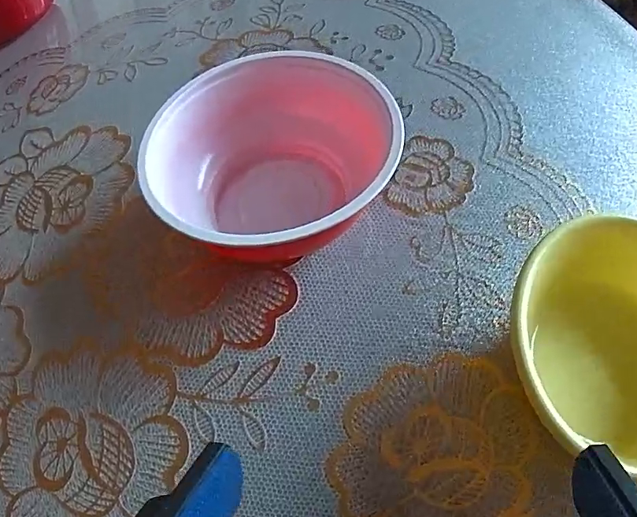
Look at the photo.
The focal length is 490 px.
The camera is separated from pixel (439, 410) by 18.9 centimeters.
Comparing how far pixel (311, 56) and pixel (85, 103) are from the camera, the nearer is pixel (311, 56).
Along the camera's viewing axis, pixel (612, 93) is 28.6 centimeters out.
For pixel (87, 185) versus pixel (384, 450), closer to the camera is pixel (384, 450).
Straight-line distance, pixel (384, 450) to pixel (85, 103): 30.0 centimeters.
